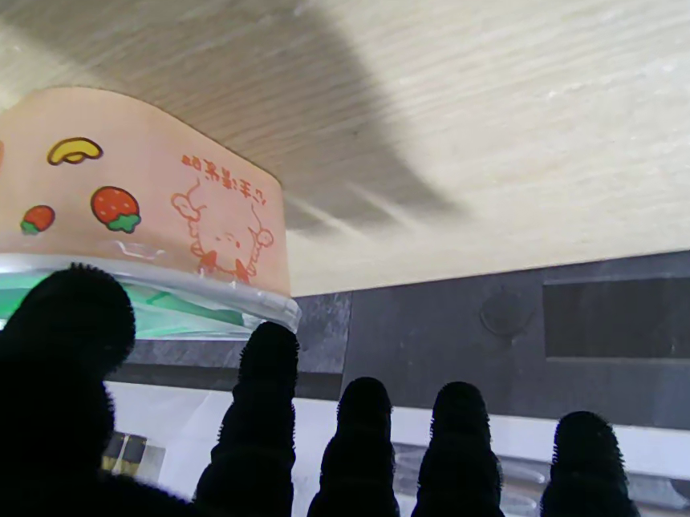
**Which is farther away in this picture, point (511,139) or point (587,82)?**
point (511,139)

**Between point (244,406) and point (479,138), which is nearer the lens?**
point (244,406)

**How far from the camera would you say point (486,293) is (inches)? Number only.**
13.8

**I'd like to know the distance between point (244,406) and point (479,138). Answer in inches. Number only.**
4.4

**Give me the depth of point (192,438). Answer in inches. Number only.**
18.6

